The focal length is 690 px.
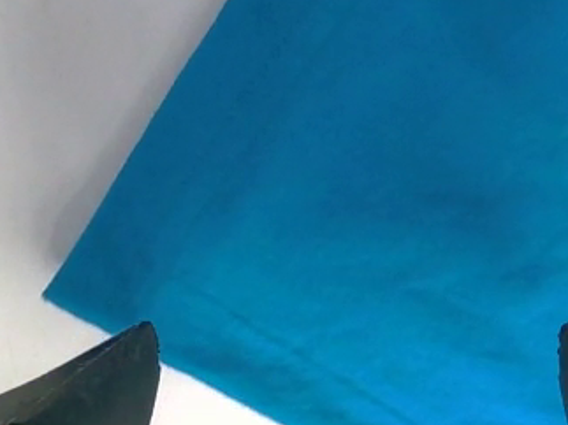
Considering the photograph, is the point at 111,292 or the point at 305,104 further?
the point at 111,292

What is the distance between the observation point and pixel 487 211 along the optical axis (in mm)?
156

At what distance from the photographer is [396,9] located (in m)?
0.141

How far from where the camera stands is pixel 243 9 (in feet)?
0.469

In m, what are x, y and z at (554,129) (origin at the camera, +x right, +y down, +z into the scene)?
(0.060, -0.019, 0.147)

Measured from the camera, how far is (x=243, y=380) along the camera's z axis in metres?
0.179

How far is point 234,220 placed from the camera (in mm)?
161

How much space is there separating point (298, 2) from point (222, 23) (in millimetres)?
16

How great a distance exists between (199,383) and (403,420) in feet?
0.182

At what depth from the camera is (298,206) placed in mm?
159

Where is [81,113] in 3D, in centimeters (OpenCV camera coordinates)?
(-4.2, -2.1, 15.3)

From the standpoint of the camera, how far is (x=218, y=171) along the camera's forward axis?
0.515ft

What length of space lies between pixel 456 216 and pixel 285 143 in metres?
0.043

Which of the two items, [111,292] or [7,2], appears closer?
[7,2]

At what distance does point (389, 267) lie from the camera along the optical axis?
163 millimetres

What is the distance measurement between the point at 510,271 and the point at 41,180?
110 millimetres

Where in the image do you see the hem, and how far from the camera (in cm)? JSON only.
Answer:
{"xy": [324, 403], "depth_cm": 18.0}
